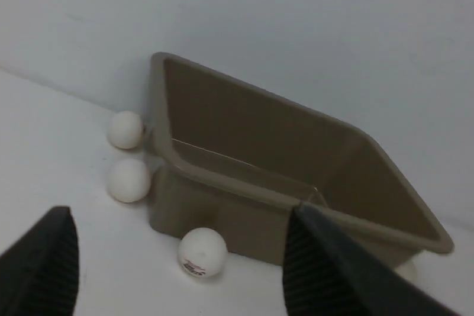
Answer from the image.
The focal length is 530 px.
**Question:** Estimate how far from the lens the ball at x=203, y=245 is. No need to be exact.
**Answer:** approximately 43 cm

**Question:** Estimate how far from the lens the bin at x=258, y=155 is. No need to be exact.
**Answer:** approximately 65 cm

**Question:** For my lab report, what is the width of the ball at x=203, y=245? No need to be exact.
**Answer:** approximately 4 cm

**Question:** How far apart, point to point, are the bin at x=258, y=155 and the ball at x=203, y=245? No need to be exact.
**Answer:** approximately 23 cm

